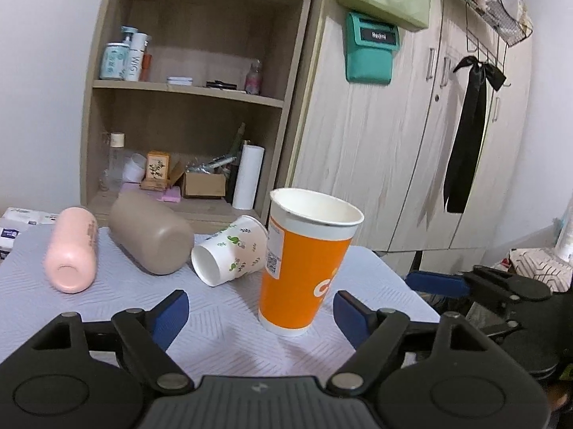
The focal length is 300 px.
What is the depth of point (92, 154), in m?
0.643
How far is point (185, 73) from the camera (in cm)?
81.7
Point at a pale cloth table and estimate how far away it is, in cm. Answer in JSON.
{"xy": [15, 312], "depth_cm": 21.4}
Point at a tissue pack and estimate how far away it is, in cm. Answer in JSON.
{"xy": [15, 227], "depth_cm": 67.8}
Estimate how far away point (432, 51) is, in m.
0.623
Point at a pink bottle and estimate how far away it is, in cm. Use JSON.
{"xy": [73, 255], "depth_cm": 25.1}
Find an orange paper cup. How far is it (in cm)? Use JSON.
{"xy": [300, 265], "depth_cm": 24.7}
